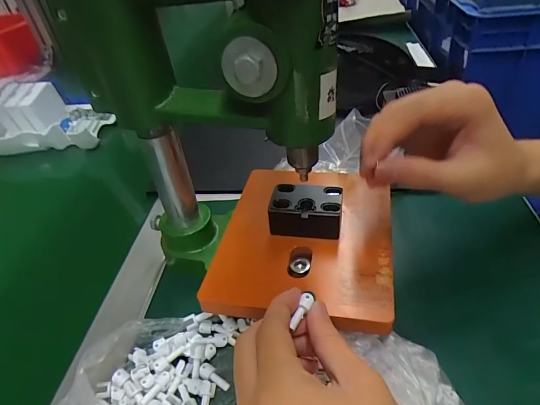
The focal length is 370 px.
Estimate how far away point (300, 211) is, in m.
0.274
